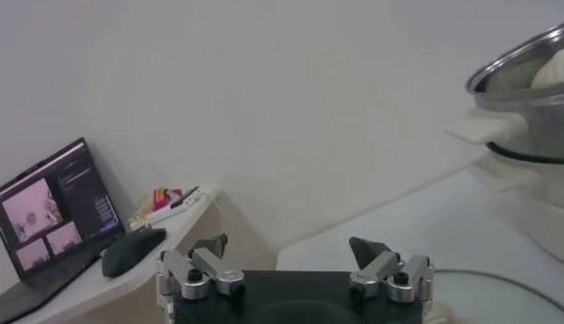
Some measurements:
Quick sanity check: point (421, 176) more than 160 cm out from the camera? nope
How long would a straight line from point (559, 212) to the laptop @ (48, 221) be? about 97.5 cm
I want to know how far point (515, 14) is from point (513, 15). about 0.3 cm
Check whether the distance from the camera to the laptop @ (48, 221) exceeds 39 cm. yep
Point (541, 142) — depth? about 28.9 cm
Point (287, 147) and point (392, 196): distance? about 25.0 cm
Next, the distance between point (421, 176) and point (541, 142). about 37.9 cm
What's the depth to point (513, 15)? about 56.3 cm
